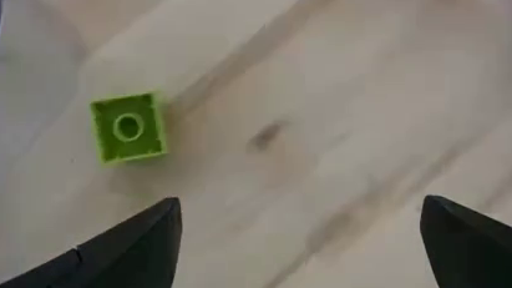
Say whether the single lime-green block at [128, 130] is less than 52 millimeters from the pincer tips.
No.
